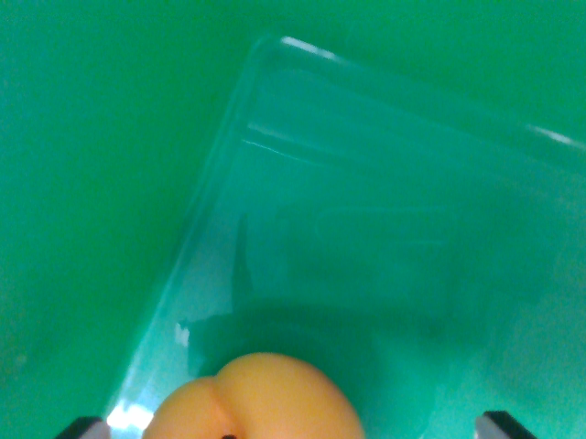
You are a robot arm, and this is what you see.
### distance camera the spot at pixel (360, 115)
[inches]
Around 7.1in.

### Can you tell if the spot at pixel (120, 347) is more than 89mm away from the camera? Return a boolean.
true

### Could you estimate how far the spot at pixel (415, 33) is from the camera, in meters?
Roughly 0.161m from the viewpoint.

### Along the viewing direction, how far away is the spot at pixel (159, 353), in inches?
7.2in.

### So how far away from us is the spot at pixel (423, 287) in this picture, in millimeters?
About 179mm.

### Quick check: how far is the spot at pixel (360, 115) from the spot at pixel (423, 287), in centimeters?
5.9cm or so.

